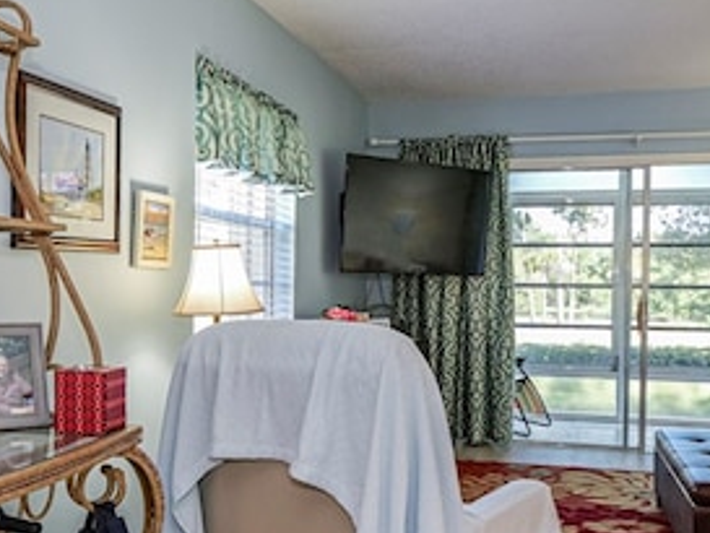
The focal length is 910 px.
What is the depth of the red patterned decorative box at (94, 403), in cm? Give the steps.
Opposite edges: (90, 366), (90, 437)
Real span ≈ 15.7 cm
Apparent span = 437 - 366 = 71 px
Distance from the camera = focal length * real span / apparent span = 910 * 15.7 / 71 = 201.2 cm
